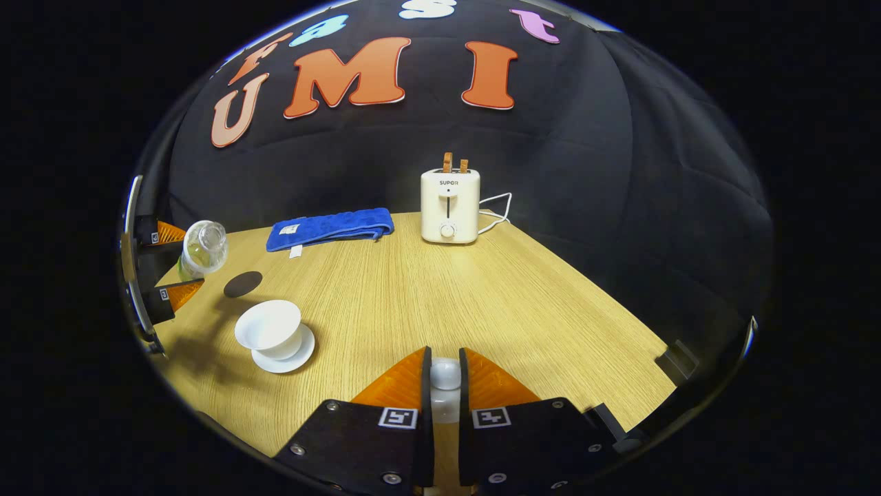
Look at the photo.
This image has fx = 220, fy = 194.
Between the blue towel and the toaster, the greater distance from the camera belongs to the blue towel.
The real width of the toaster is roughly 5 inches.
